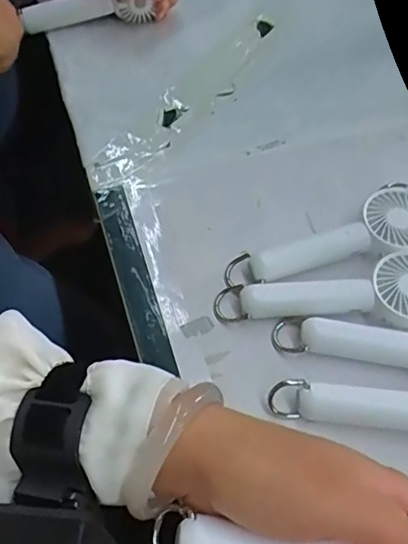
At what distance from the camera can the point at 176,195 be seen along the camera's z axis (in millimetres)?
463

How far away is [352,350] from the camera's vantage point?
1.242 feet

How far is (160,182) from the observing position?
0.472m

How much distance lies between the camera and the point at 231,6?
0.600 metres

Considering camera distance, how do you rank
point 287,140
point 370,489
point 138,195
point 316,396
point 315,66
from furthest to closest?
point 315,66
point 287,140
point 138,195
point 316,396
point 370,489

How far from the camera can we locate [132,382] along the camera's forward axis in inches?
10.16

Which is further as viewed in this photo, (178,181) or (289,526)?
(178,181)

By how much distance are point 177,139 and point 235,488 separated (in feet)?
1.142

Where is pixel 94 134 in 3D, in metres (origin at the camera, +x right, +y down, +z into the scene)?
(-0.099, -0.124, 0.488)

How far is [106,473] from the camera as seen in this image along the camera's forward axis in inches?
9.58

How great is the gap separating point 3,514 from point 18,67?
1.957ft

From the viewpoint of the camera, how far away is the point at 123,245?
428mm

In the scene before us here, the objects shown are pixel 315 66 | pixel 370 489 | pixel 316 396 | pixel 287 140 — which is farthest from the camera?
pixel 315 66

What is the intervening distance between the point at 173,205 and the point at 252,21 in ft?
0.866

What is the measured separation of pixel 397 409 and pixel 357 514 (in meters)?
0.155

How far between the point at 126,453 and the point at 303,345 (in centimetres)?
18.3

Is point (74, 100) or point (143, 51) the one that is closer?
point (74, 100)

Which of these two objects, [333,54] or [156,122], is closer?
[156,122]

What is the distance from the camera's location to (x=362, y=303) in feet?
1.314

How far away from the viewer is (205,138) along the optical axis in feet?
1.642

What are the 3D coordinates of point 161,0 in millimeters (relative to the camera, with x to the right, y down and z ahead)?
(-43, -272, 549)

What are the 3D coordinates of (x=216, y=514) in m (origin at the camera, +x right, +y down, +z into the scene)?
(0.006, 0.107, 0.238)

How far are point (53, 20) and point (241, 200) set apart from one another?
0.284 metres
